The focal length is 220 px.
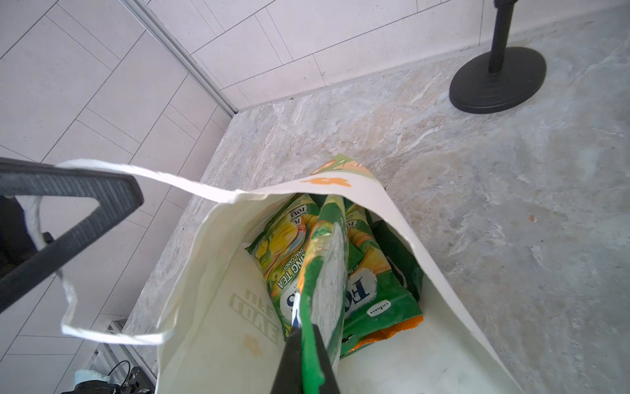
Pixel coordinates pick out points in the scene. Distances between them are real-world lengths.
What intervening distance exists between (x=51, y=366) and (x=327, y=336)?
82.5cm

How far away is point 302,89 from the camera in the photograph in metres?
0.644

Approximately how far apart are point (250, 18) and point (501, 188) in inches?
23.65

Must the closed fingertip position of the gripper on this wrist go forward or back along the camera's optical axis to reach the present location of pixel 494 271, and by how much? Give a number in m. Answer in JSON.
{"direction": "forward", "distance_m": 0.159}

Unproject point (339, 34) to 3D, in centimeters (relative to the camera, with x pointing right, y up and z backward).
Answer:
(7.8, 36.3, -48.2)

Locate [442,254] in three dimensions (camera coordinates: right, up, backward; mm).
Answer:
(181, -52, -286)

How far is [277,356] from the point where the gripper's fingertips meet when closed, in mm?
142

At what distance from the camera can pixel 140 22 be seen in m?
0.608

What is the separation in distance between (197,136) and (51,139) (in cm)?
34.4

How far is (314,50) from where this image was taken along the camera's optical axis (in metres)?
0.531

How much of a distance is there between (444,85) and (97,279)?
918mm

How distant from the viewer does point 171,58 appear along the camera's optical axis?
67.4 cm

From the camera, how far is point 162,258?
632mm

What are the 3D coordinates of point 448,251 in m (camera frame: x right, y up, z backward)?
(0.186, -0.048, -0.284)

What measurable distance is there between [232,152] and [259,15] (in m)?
0.330

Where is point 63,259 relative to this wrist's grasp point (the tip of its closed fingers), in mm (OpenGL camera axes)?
(-120, 29, -17)

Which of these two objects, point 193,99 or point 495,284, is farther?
point 193,99

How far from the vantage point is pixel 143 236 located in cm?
67.0

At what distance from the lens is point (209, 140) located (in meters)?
0.799

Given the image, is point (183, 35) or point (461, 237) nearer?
point (461, 237)

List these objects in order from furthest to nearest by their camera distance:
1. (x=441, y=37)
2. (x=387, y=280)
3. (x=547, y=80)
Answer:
(x=441, y=37) → (x=547, y=80) → (x=387, y=280)

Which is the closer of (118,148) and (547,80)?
(547,80)

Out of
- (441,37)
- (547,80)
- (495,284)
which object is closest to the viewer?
(495,284)

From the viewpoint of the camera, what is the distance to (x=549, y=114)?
293 mm

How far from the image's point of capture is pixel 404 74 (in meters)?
0.454

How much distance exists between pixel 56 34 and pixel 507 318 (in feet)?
3.106

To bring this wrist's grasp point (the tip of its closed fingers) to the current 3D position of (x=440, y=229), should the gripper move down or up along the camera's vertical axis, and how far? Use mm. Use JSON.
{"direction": "up", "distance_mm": 28}
